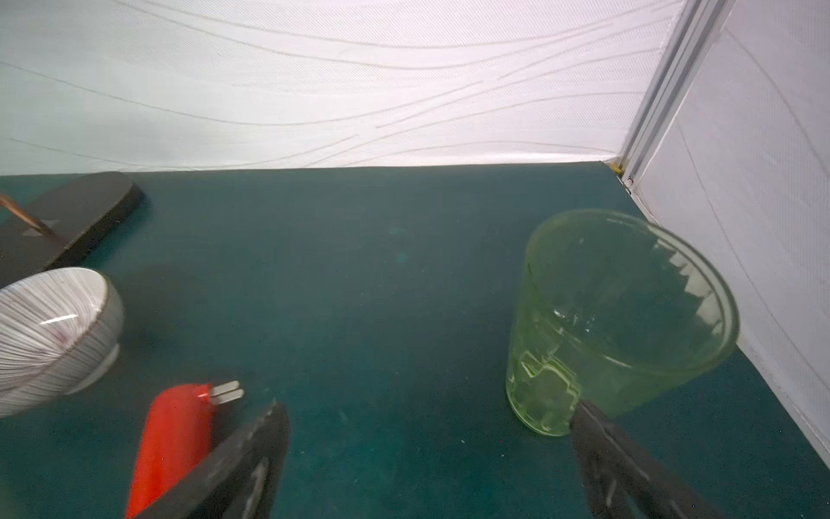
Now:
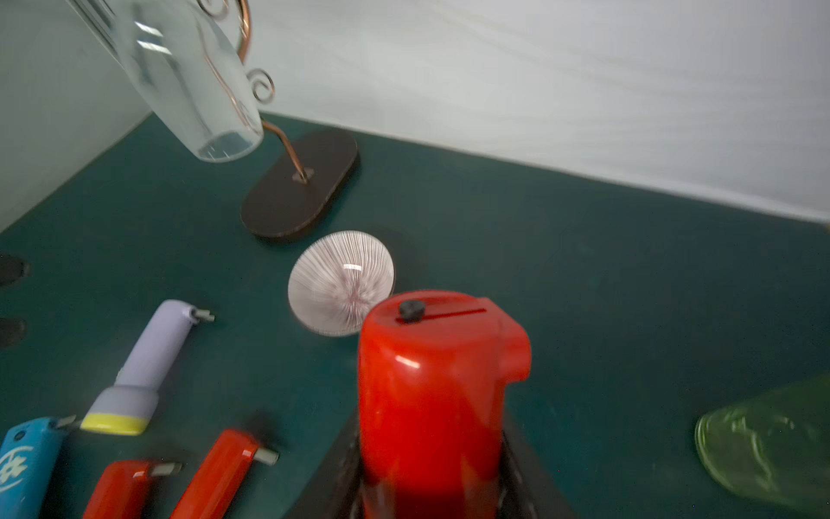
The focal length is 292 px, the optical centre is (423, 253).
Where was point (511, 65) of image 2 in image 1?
[277, 64]
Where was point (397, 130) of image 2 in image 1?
[197, 162]
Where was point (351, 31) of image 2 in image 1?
[89, 55]
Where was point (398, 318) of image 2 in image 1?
moved
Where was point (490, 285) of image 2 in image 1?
[284, 294]
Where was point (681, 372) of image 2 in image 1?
[491, 323]
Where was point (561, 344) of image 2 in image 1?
[362, 334]
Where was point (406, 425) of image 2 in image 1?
moved
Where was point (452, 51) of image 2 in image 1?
[212, 60]
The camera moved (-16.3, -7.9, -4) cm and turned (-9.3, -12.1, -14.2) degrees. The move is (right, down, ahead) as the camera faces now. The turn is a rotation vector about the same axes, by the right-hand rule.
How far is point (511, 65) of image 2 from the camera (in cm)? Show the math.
Same point in image 1: (277, 64)
Lens distortion: small, but non-square pixels can throw off triangulation
Depth by eye ≈ 39.8 cm
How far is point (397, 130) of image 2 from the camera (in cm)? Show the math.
Same point in image 1: (197, 162)
Lens distortion: small
With the camera's turn undone = (197, 162) rotated by (9.3, 12.1, 14.2) degrees = (302, 78)
Parallax in x = 302 - 397 = -95 px
Pixels from centre = 302 - 423 = -121 px
Depth = (focal length × move right - pixels from centre × move ahead) / parallax = (292 × (-16.3) - (-121) × (-4)) / (-95) = (-4759.6 - 484) / (-95) = -5243.6 / (-95) = 55.2 cm
